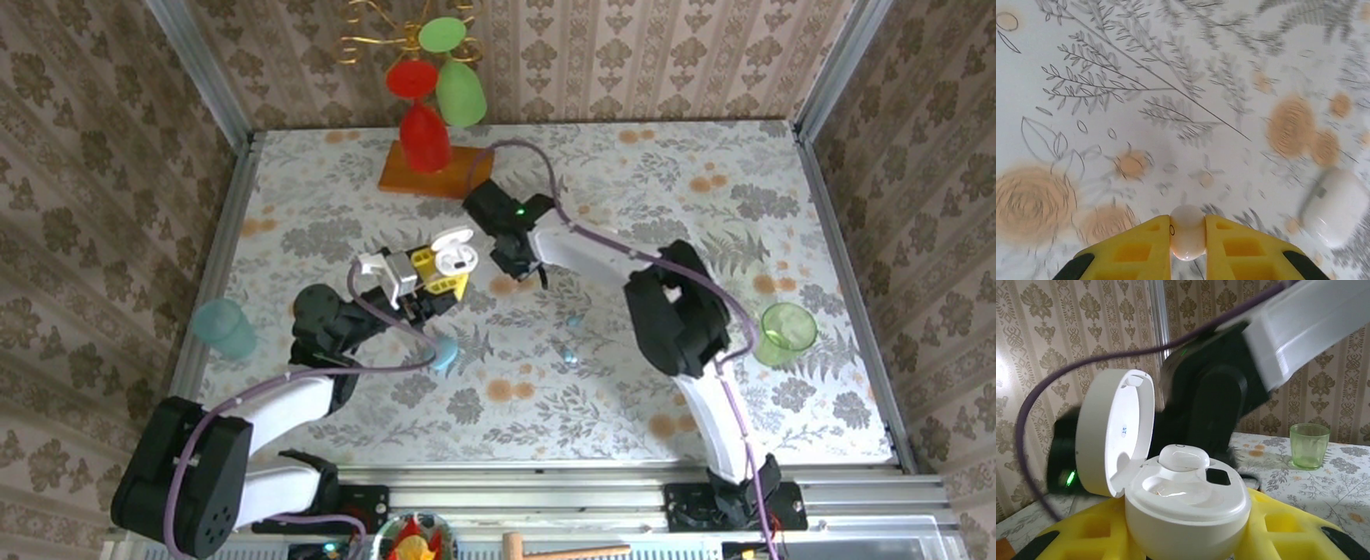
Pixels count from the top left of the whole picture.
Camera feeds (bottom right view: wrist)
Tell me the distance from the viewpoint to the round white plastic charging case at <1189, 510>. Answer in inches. About 2.2 in.
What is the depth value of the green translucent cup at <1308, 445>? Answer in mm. The camera is 496 mm from the green translucent cup at <1308, 445>.
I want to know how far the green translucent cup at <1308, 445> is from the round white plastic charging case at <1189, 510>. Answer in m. Just about 0.517 m.
